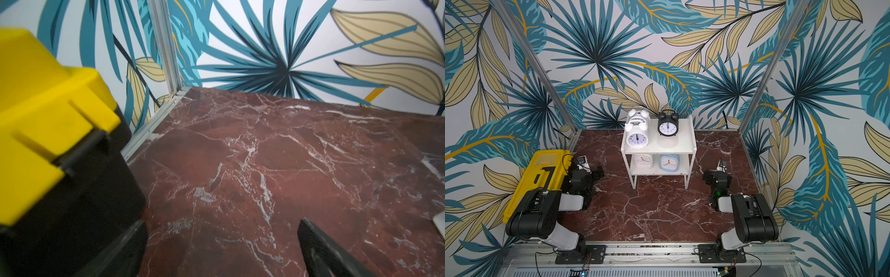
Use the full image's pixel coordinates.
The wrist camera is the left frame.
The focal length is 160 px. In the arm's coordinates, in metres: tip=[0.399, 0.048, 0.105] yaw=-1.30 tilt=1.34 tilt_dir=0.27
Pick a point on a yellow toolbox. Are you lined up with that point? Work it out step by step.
Yellow toolbox: pixel (47, 108)
Spot straight below the gripper: (219, 267)
Gap right in the picture ≈ -0.089 m
Gap up in the picture ≈ 0.028 m
Picture right, in the arm's axes = (cos(yaw), sin(yaw)) = (cos(-1.30), sin(-1.30)) = (0.267, -0.964)
Picture up, in the arm's axes = (-sin(yaw), cos(yaw)) = (0.964, 0.267)
Move = gap right × picture right + gap up × picture up = -0.089 × (0.267, -0.964) + 0.028 × (0.964, 0.267) = (0.003, 0.093) m
Target = tip + move = (0.399, 0.048) + (0.003, 0.093) = (0.402, 0.141) m
Length of the move = √(0.003² + 0.093²) = 0.093 m
Lined up (within 0.02 m)? 0.093 ≥ 0.02, so no
